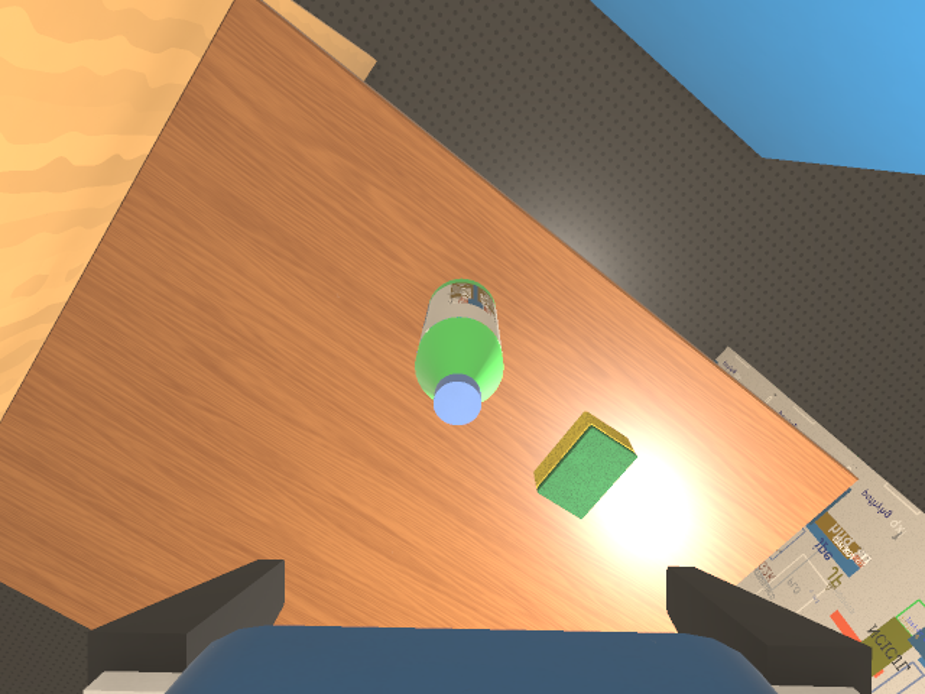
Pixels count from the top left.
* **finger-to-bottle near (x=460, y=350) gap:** 27.0 cm.
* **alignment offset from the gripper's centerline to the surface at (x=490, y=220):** 1.3 cm right, then 15.9 cm up.
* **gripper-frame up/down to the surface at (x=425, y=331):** 6.0 cm up.
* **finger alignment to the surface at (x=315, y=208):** 14.1 cm left, then 16.9 cm up.
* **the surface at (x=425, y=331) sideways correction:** 3.7 cm left.
